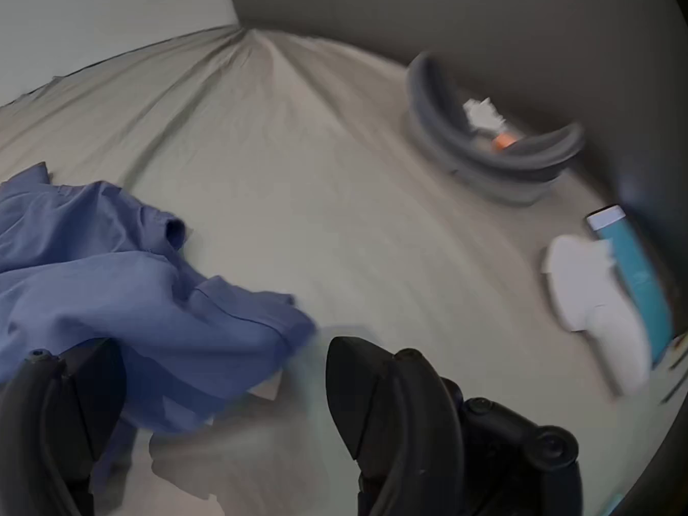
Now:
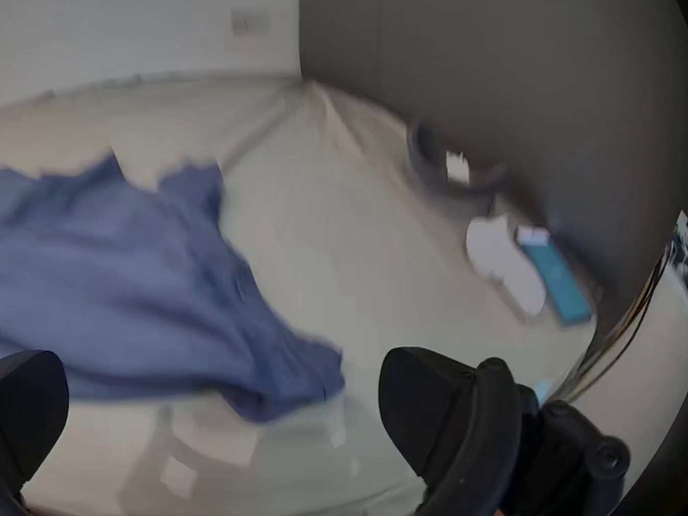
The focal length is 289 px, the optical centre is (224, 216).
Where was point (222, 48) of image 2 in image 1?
[140, 18]
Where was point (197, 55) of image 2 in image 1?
[114, 35]
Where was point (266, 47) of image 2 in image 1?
[191, 4]
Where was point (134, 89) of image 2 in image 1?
[54, 93]
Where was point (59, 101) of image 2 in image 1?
out of view
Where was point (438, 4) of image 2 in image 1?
out of view
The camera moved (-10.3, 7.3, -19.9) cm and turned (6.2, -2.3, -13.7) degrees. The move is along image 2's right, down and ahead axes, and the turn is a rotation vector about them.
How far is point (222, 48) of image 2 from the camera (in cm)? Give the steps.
Same point in image 1: (140, 18)
Lens distortion: too large to triangulate
Depth by eye ≈ 125.5 cm
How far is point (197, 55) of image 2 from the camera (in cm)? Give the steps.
Same point in image 1: (114, 35)
Lens distortion: too large to triangulate
Depth by eye ≈ 126.8 cm
